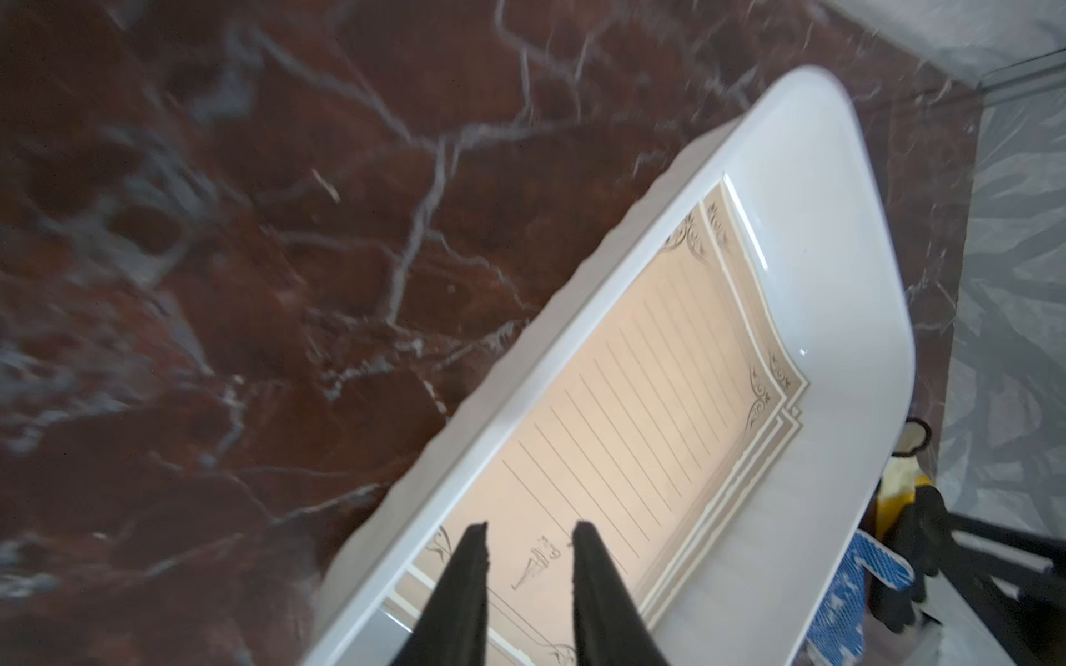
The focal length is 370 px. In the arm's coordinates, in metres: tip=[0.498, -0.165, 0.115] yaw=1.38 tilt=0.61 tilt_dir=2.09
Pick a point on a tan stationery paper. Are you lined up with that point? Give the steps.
Tan stationery paper: at (657, 428)
Spot straight below the gripper: (435, 426)
Error right in the picture ≈ 0.142 m
Error up in the picture ≈ -0.023 m
Picture right, in the arm's axes = (cos(yaw), sin(yaw)) = (cos(1.38), sin(1.38)) = (0.190, 0.982)
Picture up, in the arm's axes = (-sin(yaw), cos(yaw)) = (-0.982, 0.190)
Move = error right × picture right + error up × picture up = 0.142 × (0.190, 0.982) + (-0.023) × (-0.982, 0.190) = (0.050, 0.135) m
Goal = tip + move = (0.498, -0.165) + (0.050, 0.135) = (0.548, -0.030) m
Length of the move = √(0.050² + 0.135²) = 0.144 m
Lined up (within 0.02 m)? 0.144 ≥ 0.02, so no
